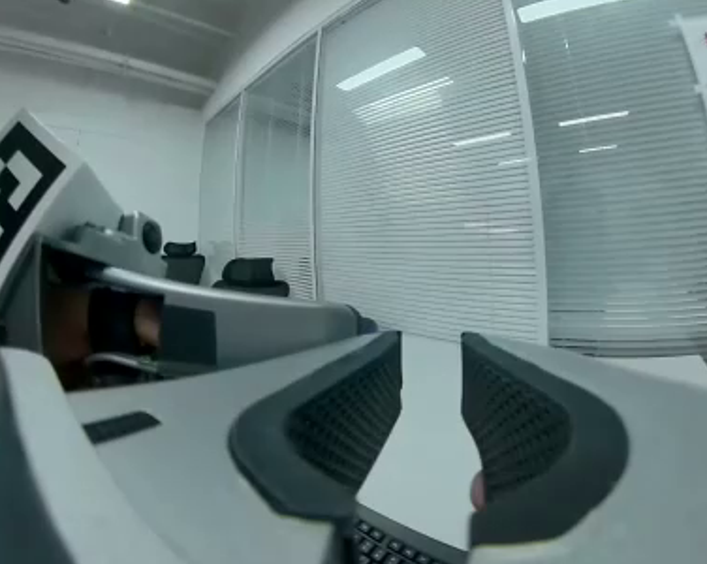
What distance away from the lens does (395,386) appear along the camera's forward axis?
0.118 meters

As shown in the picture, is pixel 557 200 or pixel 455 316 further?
pixel 455 316

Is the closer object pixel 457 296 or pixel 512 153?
pixel 512 153

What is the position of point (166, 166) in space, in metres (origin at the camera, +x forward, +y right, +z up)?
(2.870, -2.169, 1.126)

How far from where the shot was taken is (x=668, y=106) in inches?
13.21

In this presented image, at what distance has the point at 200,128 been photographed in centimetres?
300.7

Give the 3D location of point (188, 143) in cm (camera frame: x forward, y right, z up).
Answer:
(296.4, -201.4, 145.2)

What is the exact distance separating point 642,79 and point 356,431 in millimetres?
972

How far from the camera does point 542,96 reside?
0.587 m

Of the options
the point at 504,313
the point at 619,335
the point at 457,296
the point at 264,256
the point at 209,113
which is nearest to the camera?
the point at 619,335

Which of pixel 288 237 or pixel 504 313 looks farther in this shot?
pixel 288 237

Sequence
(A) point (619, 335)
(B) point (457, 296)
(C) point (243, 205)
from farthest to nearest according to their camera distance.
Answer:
1. (C) point (243, 205)
2. (B) point (457, 296)
3. (A) point (619, 335)

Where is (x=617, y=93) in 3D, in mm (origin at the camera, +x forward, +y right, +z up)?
(425, 711, 474)

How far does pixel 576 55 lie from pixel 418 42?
0.653 metres

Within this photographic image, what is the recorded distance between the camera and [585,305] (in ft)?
2.137

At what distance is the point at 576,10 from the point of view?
0.407 m

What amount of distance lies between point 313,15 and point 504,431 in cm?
213.4

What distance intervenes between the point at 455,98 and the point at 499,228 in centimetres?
49.6

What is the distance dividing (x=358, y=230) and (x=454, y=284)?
1.660 ft

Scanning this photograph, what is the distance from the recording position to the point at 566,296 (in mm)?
687

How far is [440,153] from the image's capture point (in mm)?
886

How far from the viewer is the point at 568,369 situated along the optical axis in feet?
0.241

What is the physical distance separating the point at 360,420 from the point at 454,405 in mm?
626
